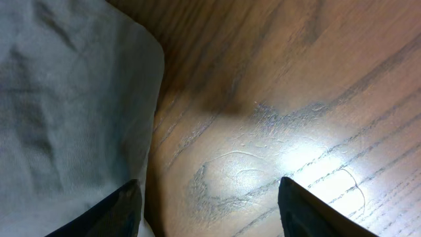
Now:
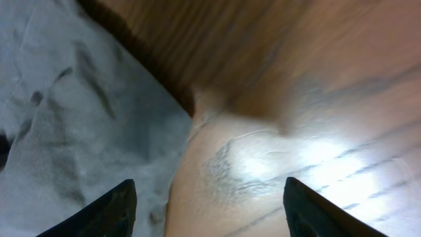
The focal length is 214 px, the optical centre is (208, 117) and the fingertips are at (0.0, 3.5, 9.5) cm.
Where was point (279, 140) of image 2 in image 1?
[248, 159]
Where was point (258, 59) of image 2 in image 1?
[223, 92]
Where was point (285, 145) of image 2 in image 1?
[253, 164]
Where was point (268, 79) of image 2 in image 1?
[232, 108]
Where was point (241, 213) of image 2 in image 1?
[222, 228]
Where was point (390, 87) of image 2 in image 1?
[329, 111]
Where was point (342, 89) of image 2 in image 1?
[292, 114]
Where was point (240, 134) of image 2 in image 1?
[214, 157]
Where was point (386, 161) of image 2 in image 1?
[338, 170]
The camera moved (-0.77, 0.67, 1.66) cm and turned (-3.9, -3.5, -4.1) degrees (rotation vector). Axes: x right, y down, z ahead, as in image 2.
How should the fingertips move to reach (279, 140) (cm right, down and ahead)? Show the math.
In image 1: (248, 159)
Lens distortion: small
Without the rotation = (248, 159) rotated by (3.9, 3.5, 4.1) degrees = (259, 148)
Parallax in x = 259 - 279 = -20 px
Pixels from centre = 259 - 208 = 51 px
Depth = (focal length * move right - pixels from centre * move ahead) / parallax = (214 * (-0.77) - 51 * 1.66) / (-20) = (-164.78 - 84.66) / (-20) = -249.44 / (-20) = 12.5 cm
Right of the camera = (x - centre x) * depth / focal length = (279 - 208) * 12.5 / 214 = 4.1 cm
Down from the camera = (y - centre y) * depth / focal length = (140 - 117) * 12.5 / 214 = 1.3 cm
Offset = (right, down, depth) - fingertips = (4.1, 1.3, 12.5) - (0.0, 3.5, 9.5) = (4.1, -2.2, 3.0) cm
Would the fingertips close on that exact spot? no
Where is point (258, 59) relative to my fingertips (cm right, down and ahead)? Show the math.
In image 1: (223, 92)
Lens distortion: small
Without the rotation = (223, 92) rotated by (3.9, 3.5, 4.1) degrees = (239, 79)
Parallax in y = 79 - 59 = 20 px
Pixels from centre = 79 - 117 = -38 px
Depth = (focal length * move down - pixels from centre * move ahead) / parallax = (214 * 0.67 - (-38) * 1.66) / 20 = (143.38 - (-63.08)) / 20 = 206.46 / 20 = 10.3 cm
Right of the camera = (x - centre x) * depth / focal length = (258 - 208) * 10.3 / 214 = 2.4 cm
Down from the camera = (y - centre y) * depth / focal length = (59 - 117) * 10.3 / 214 = -2.8 cm
Offset = (right, down, depth) - fingertips = (2.4, -2.8, 10.3) - (0.0, 3.5, 9.5) = (2.4, -6.3, 0.8) cm
Would the fingertips close on that exact spot? no
